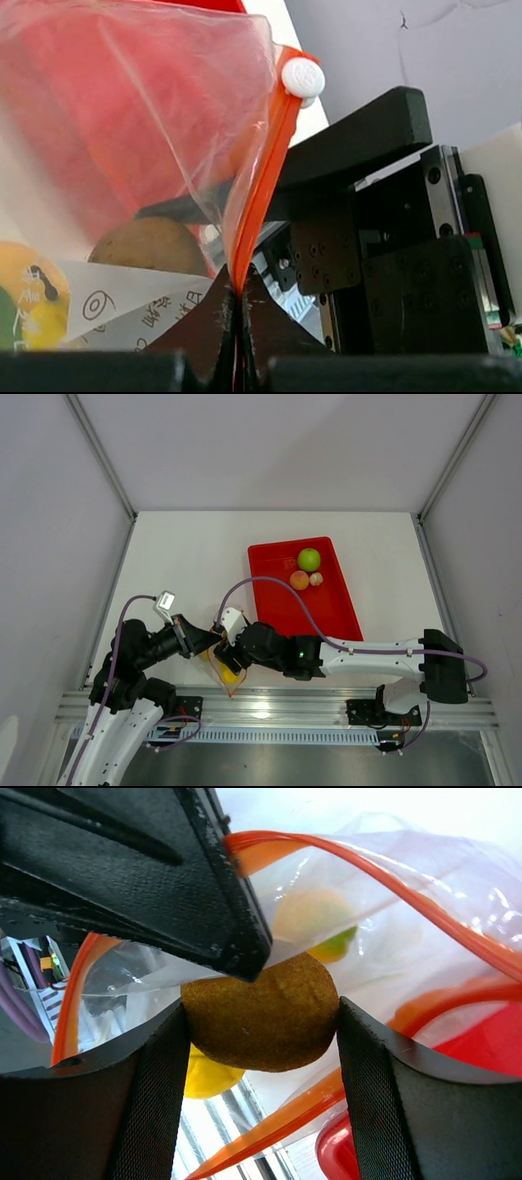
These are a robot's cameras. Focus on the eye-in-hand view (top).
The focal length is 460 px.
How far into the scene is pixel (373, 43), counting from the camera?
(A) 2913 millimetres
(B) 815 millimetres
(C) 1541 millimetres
B
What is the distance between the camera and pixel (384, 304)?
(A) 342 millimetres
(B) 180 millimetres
B
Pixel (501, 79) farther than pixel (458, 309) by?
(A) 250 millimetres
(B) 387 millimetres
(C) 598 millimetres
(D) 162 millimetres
C
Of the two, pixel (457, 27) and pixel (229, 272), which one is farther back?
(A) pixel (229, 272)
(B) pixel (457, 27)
B
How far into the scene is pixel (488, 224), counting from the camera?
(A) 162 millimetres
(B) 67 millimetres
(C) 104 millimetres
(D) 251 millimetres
A
